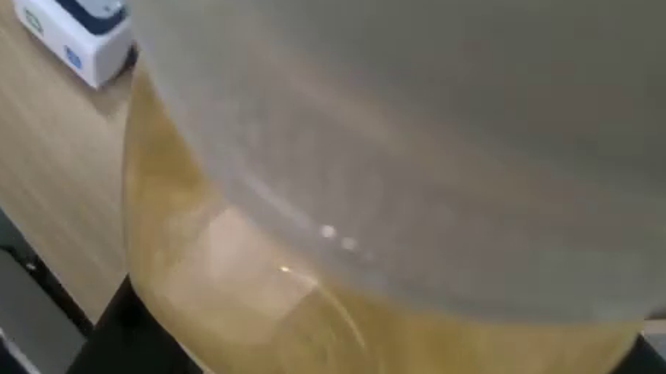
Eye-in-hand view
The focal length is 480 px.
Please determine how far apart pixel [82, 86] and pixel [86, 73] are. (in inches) around 1.0 inches
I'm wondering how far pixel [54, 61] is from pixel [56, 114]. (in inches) around 1.9 inches
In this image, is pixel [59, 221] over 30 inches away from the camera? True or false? false
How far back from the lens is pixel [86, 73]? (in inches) around 14.5 inches
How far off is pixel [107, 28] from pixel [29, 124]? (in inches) around 4.0 inches
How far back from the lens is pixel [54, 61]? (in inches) around 15.2 inches
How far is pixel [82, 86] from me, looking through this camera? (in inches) around 15.3 inches
